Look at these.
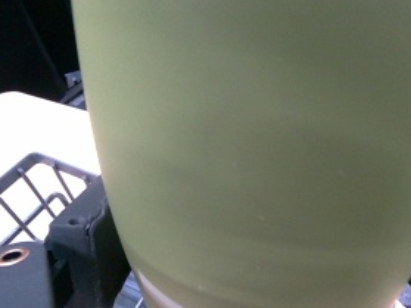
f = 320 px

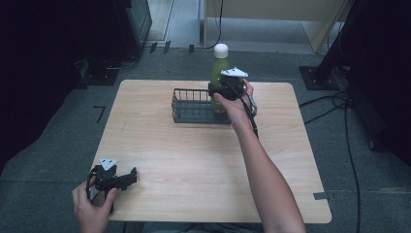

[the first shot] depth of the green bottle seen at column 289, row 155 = 4 centimetres
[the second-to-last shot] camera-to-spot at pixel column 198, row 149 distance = 5 centimetres
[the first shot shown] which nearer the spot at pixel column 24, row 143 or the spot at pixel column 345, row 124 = The spot at pixel column 345, row 124
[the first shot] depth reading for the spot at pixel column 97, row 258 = 7 centimetres
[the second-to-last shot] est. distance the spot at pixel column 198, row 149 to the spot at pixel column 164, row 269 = 3 centimetres
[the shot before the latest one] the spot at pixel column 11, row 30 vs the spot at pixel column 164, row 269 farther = The spot at pixel column 11, row 30
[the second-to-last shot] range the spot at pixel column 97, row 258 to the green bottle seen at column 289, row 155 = 5 centimetres
